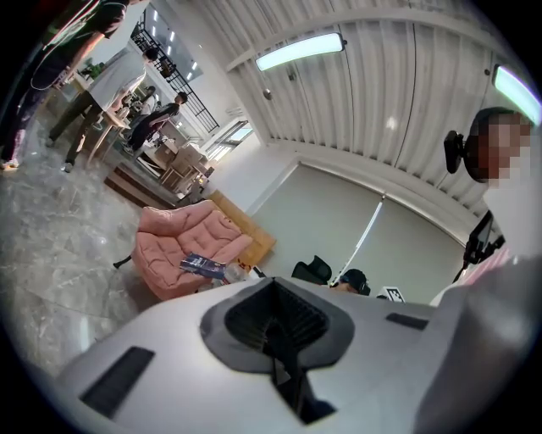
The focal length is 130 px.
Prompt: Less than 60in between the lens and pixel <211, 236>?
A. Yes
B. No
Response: A

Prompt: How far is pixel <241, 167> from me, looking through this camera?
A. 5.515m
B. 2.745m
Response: B

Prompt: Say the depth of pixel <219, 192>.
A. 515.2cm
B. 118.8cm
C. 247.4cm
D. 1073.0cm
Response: C

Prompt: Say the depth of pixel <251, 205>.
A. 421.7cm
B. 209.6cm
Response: B

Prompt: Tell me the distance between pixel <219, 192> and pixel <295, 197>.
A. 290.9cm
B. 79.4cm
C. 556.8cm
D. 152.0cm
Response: D

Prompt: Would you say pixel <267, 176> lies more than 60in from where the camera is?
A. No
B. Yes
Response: B

